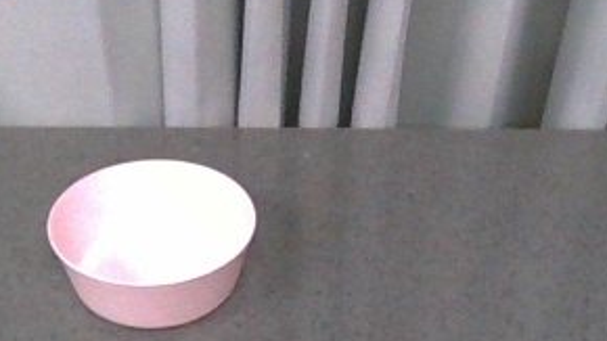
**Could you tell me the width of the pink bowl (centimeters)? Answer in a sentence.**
The real-world width of the pink bowl is close to 11.4 cm.

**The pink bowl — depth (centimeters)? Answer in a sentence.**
Relative to the camera, the pink bowl sits at a depth of 53.8 cm.

